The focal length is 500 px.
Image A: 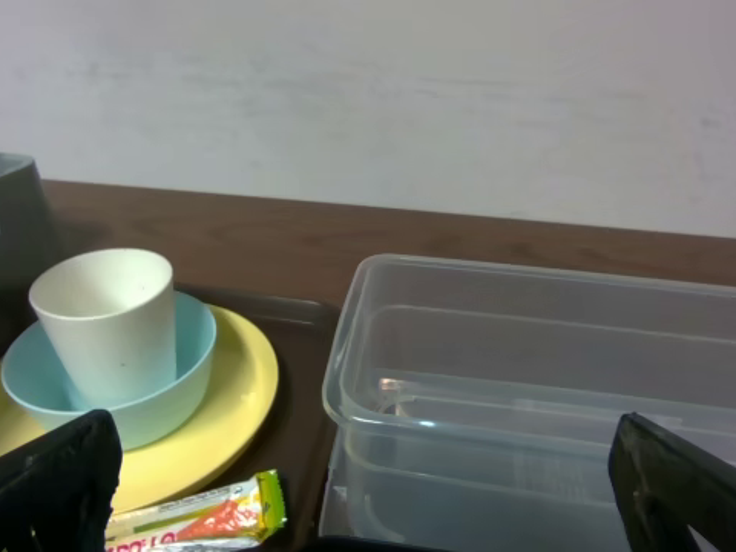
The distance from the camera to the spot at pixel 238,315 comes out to 37 centimetres.
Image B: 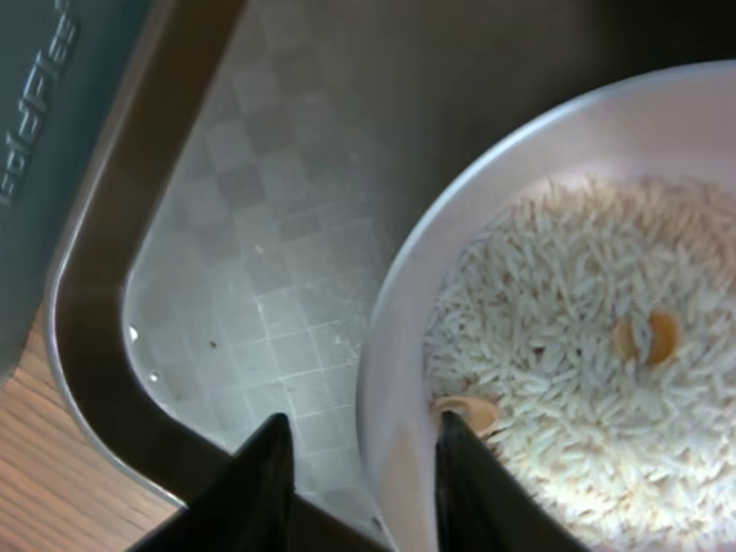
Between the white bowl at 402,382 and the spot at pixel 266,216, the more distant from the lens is the spot at pixel 266,216.
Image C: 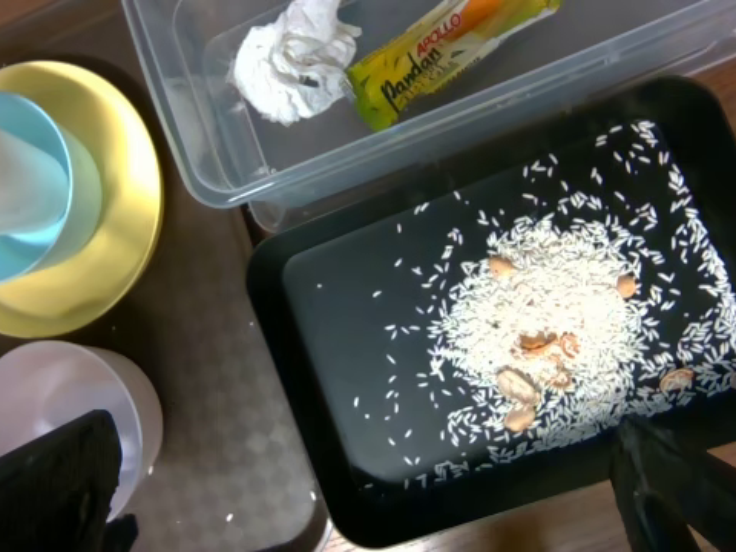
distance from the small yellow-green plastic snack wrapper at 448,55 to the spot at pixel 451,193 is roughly 8 centimetres
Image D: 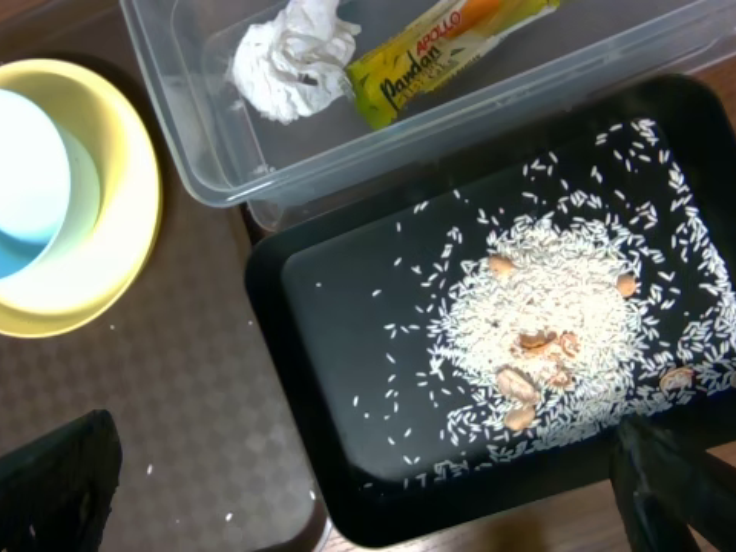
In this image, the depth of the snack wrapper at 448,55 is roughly 29 centimetres.
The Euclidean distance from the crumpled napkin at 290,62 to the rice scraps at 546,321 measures 21 centimetres.
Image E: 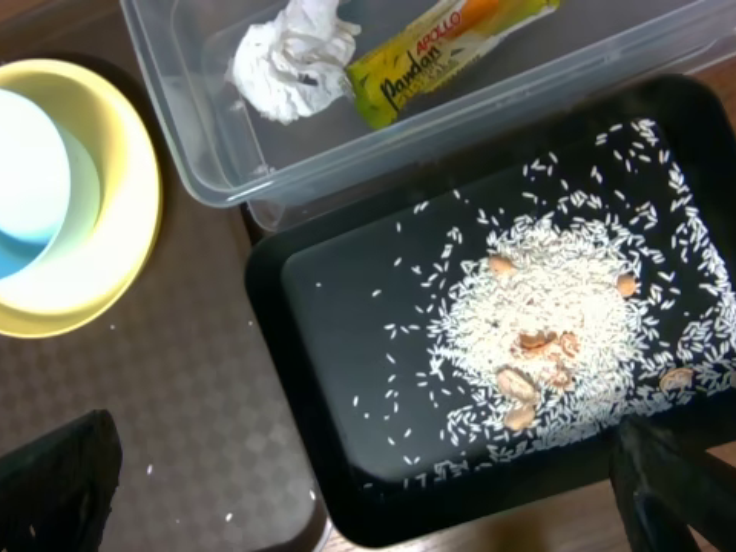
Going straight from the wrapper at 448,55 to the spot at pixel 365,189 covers 9 centimetres.
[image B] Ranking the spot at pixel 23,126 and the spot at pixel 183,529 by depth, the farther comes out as the spot at pixel 23,126.
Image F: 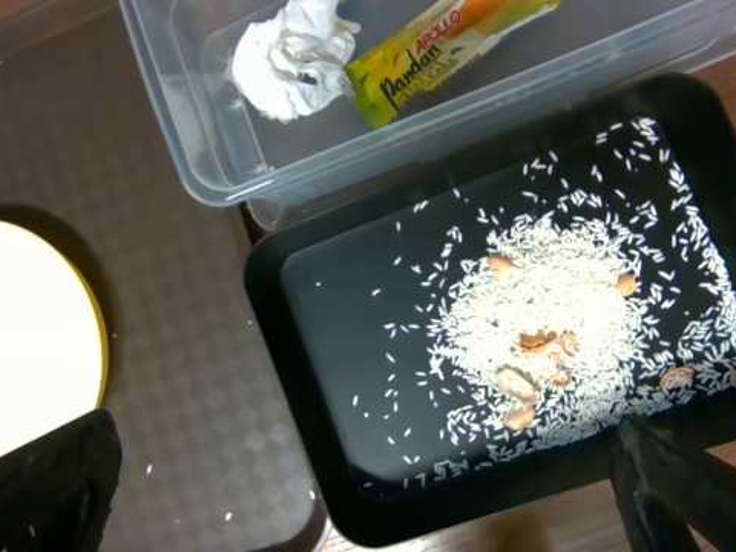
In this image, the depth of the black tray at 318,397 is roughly 31 centimetres.
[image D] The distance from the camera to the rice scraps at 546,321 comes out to 30 centimetres.
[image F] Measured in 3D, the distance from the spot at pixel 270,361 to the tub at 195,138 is 15 centimetres.
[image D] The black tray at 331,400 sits 32 centimetres from the camera.
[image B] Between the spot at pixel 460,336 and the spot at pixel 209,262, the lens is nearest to the spot at pixel 460,336.
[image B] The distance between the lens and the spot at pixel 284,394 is 15 centimetres.
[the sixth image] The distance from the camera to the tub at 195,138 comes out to 24 centimetres.
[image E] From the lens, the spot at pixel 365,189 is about 30 centimetres away.
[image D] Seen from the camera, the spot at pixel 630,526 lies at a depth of 9 centimetres.
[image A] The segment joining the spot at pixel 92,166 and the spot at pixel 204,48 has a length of 23 centimetres.
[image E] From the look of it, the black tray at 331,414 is 32 centimetres from the camera.
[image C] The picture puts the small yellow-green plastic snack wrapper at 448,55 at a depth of 29 centimetres.
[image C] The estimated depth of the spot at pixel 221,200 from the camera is 22 centimetres.
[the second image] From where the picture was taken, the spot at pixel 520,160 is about 10 centimetres away.
